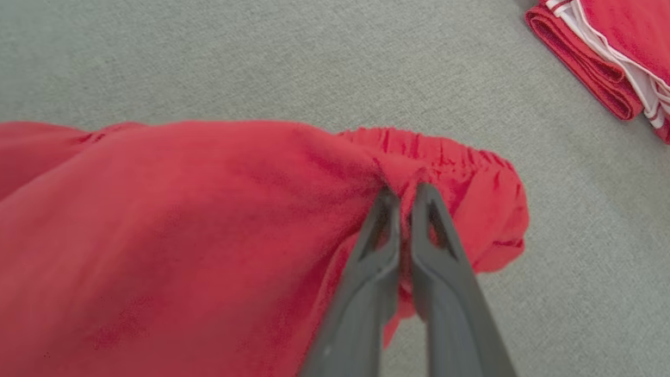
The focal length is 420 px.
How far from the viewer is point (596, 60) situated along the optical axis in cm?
31.2

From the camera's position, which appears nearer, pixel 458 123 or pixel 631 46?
pixel 458 123

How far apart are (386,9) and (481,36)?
0.08 metres

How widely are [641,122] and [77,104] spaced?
39.6 centimetres

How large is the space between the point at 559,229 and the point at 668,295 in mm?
96

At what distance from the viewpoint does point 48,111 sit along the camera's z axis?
22.6 centimetres

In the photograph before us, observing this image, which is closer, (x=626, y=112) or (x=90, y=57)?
(x=90, y=57)

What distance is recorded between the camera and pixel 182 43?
25.9 cm

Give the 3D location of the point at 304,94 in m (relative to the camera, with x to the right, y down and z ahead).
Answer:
(-0.018, -0.056, 0.256)

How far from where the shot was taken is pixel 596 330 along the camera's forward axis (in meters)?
0.24

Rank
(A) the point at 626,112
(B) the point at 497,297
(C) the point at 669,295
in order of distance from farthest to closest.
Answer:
(A) the point at 626,112, (C) the point at 669,295, (B) the point at 497,297

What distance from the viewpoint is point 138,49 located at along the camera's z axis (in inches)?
9.93

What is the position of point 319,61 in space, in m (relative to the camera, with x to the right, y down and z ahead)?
(-0.010, -0.081, 0.271)

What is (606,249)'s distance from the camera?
261mm

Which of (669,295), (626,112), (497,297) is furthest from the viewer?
(626,112)

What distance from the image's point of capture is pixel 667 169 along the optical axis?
0.31 m

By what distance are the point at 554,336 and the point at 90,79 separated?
291 millimetres

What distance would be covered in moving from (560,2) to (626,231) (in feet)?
0.63

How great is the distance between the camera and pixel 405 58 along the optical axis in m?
0.28

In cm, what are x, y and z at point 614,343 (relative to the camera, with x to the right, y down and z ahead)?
(16.8, 9.5, 24.0)

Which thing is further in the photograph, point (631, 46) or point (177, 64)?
point (631, 46)

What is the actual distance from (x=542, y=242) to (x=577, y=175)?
0.07 meters

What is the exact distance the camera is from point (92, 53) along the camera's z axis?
246mm
